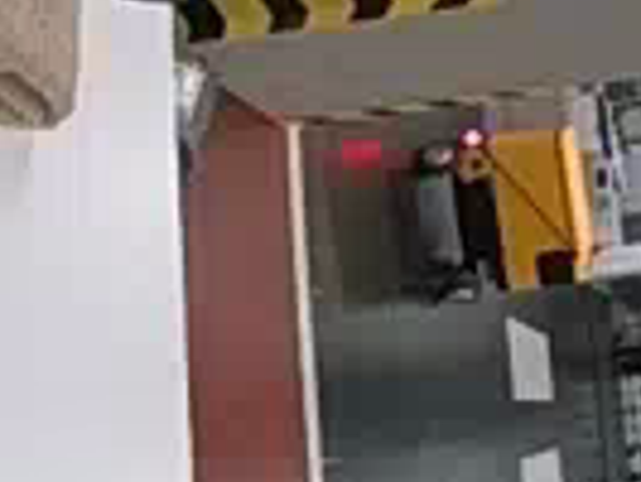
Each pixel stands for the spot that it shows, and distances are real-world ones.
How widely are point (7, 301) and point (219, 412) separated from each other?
7.862 feet

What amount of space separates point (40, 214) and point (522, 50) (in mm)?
2257

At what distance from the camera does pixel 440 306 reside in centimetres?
522.1

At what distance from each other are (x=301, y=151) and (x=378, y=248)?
0.854 m

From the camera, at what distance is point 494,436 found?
600.3 cm

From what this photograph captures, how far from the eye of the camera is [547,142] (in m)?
4.715

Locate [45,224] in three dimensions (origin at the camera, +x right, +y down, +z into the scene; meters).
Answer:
(-0.122, -0.008, 0.541)

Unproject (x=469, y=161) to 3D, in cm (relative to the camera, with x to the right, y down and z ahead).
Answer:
(68.9, -36.7, 481.9)

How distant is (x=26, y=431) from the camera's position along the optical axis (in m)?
0.508

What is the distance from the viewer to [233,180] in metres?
3.087

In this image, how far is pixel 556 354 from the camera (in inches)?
361.14

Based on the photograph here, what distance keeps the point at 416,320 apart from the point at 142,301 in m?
4.149

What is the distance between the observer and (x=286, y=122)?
3.422m

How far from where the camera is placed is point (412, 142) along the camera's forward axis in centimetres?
506.0

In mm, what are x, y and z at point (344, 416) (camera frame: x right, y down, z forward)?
(95, 597, 3647)

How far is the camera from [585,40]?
2582 mm

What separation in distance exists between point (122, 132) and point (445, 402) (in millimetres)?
4551

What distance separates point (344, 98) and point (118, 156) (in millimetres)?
2414
